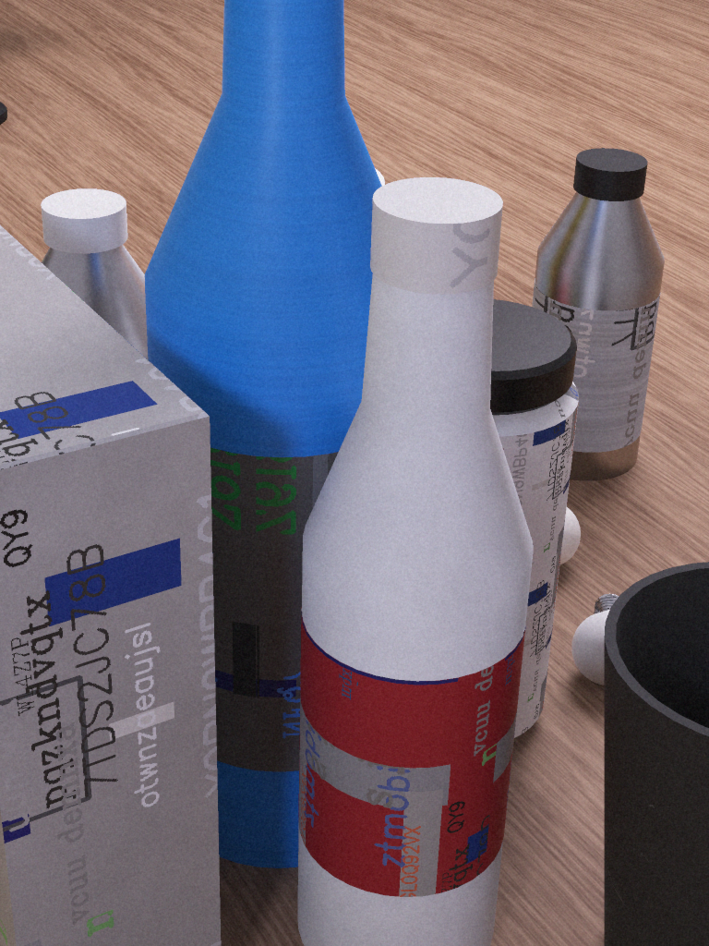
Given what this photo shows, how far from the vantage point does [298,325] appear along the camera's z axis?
396mm

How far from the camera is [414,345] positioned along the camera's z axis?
36.0 centimetres

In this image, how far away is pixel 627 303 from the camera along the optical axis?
66.1 cm

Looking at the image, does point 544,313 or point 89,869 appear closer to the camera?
point 89,869

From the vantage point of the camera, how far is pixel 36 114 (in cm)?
113.9

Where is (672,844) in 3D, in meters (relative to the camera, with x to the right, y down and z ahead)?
(0.083, 0.097, 0.403)

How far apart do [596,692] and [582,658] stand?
0.053ft

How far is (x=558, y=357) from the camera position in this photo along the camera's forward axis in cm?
47.5

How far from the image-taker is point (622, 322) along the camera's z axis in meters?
0.665

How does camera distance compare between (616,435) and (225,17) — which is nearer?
(225,17)

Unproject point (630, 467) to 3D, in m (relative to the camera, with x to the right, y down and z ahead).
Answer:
(0.127, -0.002, 0.713)

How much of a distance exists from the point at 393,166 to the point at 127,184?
0.598ft

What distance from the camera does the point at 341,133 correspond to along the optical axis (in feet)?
1.302

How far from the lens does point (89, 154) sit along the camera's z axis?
106.5 centimetres

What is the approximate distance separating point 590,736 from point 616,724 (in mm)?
148

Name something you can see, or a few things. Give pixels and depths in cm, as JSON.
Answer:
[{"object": "bottle", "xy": [605, 305], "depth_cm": 66.0}]

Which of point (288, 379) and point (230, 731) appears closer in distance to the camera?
point (288, 379)

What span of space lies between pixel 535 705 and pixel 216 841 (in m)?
0.166
